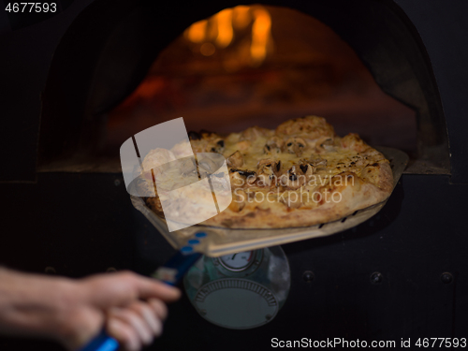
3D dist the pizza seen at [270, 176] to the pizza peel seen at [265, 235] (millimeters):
131
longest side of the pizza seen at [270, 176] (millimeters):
325
